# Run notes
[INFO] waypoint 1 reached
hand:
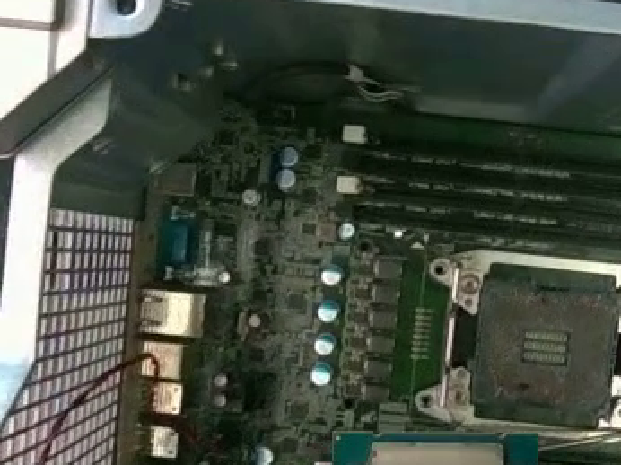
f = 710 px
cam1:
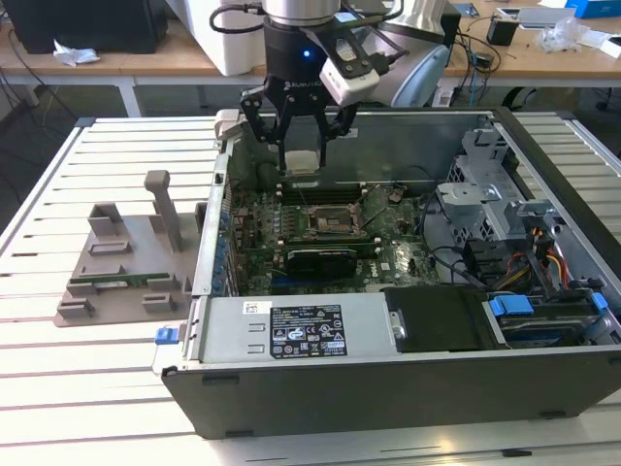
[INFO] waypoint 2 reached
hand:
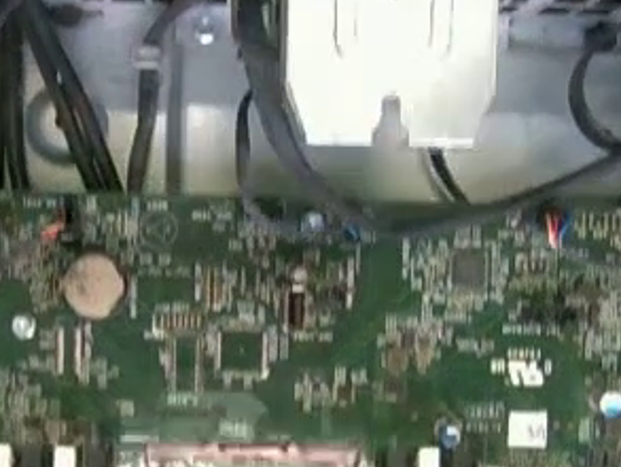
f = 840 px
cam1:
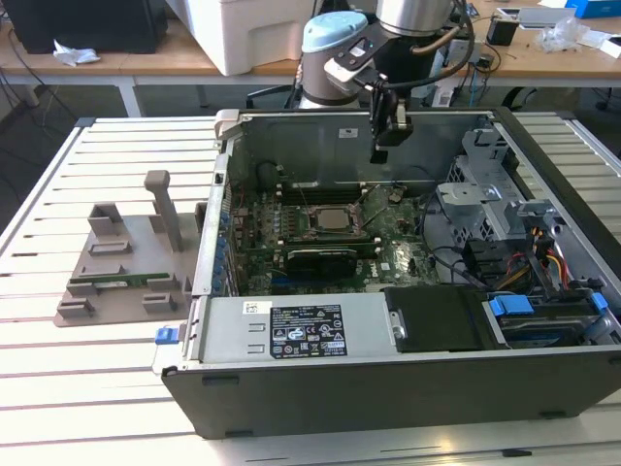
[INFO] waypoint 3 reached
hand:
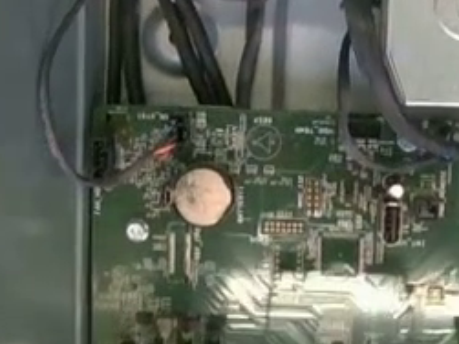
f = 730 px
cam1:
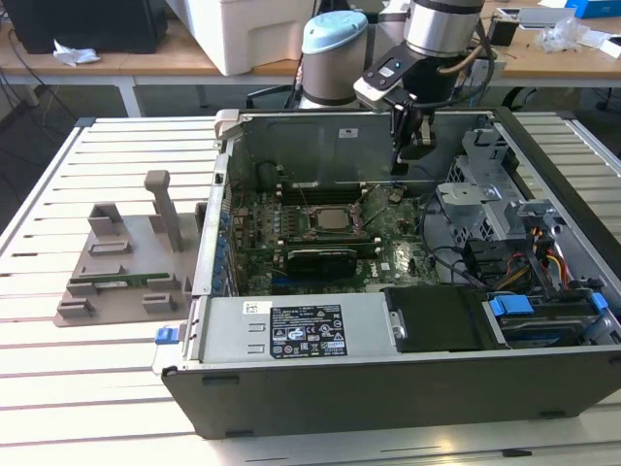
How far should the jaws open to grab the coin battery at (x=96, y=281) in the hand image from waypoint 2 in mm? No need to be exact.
20 millimeters
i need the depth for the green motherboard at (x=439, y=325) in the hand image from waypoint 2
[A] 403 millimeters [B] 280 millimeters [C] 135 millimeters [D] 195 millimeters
B
